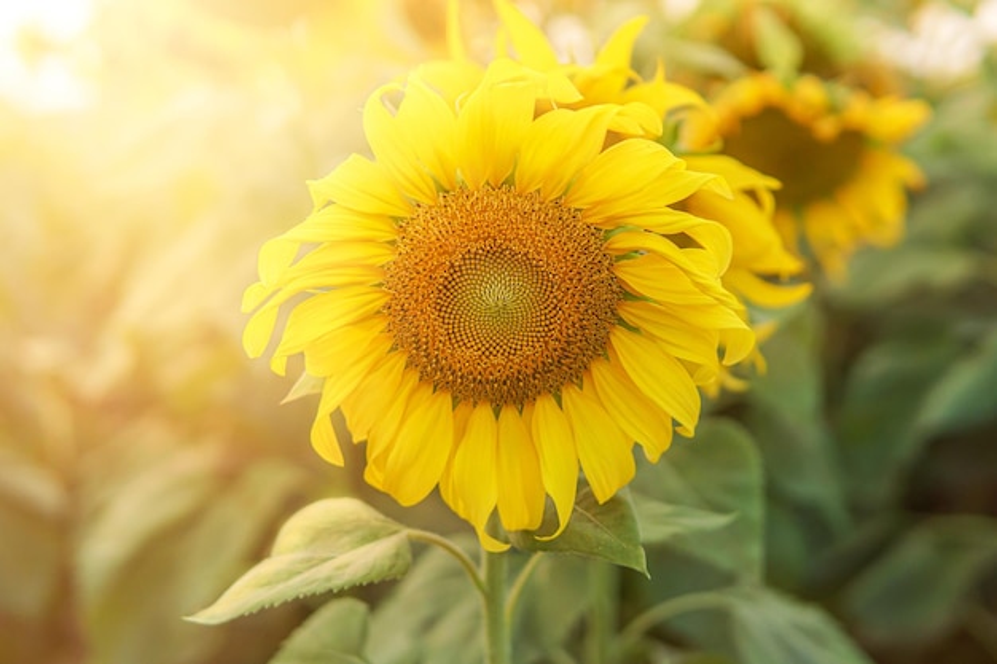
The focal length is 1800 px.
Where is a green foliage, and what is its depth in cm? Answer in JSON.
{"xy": [317, 559], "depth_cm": 64.6}
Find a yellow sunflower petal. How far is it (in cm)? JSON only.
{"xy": [556, 457], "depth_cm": 64.0}
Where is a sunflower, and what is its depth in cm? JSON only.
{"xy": [502, 298], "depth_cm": 65.9}
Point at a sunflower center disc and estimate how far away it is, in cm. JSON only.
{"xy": [500, 295], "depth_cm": 65.9}
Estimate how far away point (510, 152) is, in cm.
63.7
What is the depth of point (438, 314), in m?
0.659
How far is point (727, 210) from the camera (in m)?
0.720
